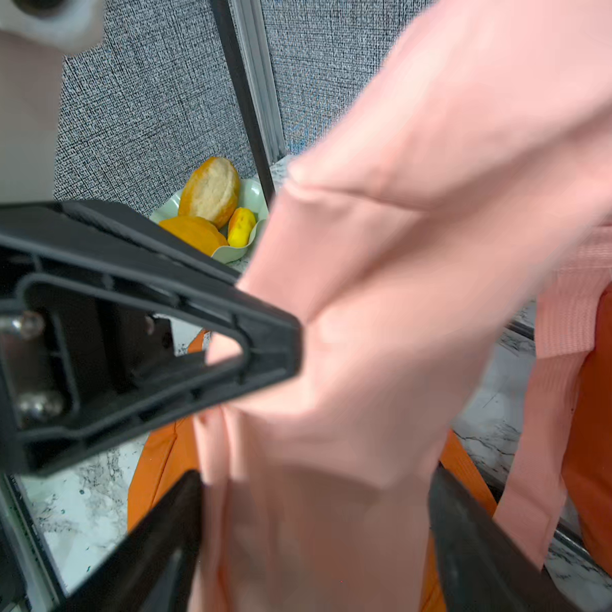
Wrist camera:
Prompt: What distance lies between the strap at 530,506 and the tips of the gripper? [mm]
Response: ~252 millimetres

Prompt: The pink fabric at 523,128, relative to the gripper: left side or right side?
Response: right

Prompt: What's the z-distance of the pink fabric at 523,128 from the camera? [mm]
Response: ~52 millimetres

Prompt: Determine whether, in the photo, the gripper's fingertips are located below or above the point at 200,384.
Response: below

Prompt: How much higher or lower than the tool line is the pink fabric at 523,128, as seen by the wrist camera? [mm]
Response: up: 86 millimetres

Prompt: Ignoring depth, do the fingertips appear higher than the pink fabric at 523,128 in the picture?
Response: no

